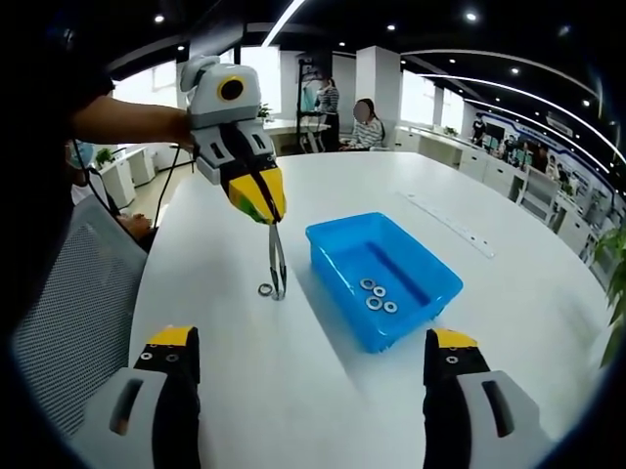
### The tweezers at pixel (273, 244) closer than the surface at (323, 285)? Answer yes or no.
yes

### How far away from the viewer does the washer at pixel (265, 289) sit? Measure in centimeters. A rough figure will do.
around 24 centimeters

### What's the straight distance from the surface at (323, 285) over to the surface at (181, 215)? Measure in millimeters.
around 361 millimeters

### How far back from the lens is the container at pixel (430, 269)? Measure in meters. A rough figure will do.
around 0.22 meters

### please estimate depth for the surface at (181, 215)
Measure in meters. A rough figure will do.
around 0.40 meters

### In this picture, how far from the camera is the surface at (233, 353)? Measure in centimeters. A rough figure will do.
around 17 centimeters

